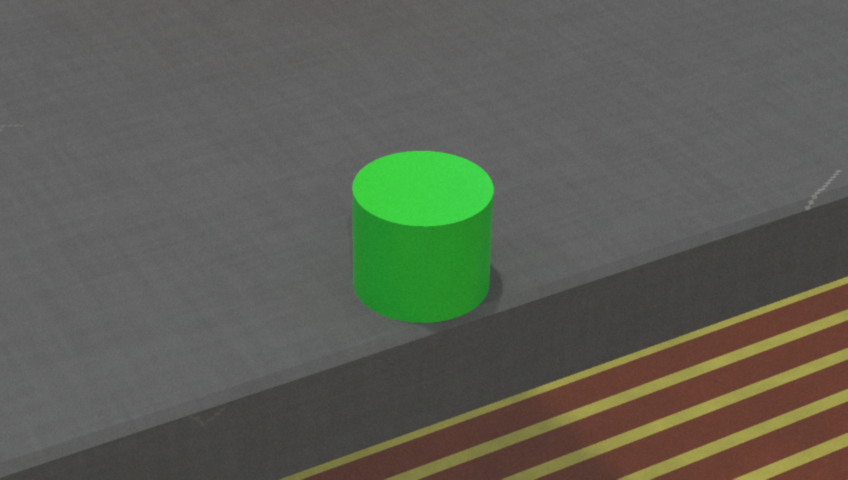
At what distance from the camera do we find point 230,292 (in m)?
0.39

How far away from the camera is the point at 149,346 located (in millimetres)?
370

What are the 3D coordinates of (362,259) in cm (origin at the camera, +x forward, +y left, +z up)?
(37.8, 1.4, -0.4)

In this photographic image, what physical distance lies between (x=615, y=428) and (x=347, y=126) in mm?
1193

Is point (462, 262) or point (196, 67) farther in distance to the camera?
point (196, 67)

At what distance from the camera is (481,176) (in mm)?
381

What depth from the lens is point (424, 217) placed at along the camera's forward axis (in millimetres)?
367

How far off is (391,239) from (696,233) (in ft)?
0.27

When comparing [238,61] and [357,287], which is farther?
[238,61]

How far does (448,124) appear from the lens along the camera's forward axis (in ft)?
1.48

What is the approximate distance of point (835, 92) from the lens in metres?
0.47

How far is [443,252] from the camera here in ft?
1.21

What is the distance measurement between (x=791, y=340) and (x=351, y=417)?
1.40 m

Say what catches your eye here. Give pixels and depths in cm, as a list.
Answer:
- cylinder (422, 236): 36.6 cm

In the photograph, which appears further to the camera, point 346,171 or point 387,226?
point 346,171

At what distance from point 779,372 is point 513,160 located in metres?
1.30

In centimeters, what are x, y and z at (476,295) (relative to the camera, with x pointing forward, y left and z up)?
(38.2, -1.2, -1.2)

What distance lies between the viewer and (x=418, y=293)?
374 mm
